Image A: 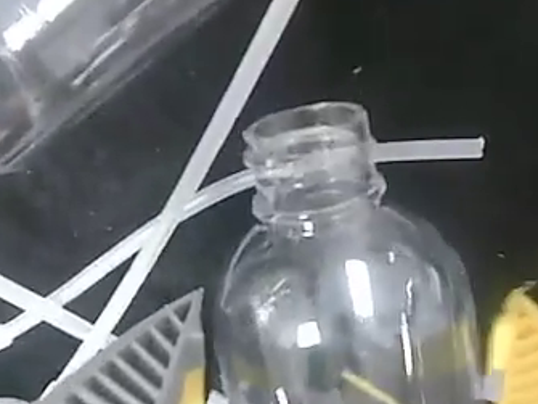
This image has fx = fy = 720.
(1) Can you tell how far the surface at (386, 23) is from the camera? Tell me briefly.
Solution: 15.4cm from the camera.
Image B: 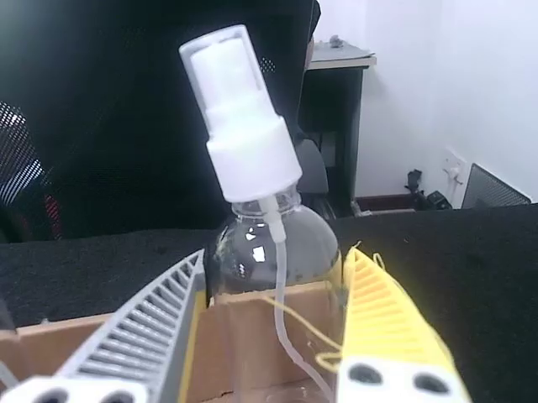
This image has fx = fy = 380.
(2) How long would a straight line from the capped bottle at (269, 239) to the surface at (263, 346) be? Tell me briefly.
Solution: approx 3.4cm
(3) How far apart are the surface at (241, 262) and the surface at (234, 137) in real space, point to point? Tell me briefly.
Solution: Looks like 3.5cm.
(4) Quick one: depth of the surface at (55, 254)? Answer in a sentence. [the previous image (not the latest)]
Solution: The depth is 17.5cm.
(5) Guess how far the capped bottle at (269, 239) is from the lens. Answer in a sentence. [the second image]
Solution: I'd say 10.7cm.
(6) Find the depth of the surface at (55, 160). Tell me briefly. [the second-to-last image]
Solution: About 17.0cm.
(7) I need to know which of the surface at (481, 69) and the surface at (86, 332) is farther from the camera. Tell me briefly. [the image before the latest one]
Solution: Farther: the surface at (86, 332)
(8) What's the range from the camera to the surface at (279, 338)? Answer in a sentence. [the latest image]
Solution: I'd say 11.2cm.
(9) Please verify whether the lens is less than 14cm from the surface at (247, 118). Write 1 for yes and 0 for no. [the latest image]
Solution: 1
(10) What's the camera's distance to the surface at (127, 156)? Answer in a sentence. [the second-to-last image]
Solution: It's 16.7cm away.
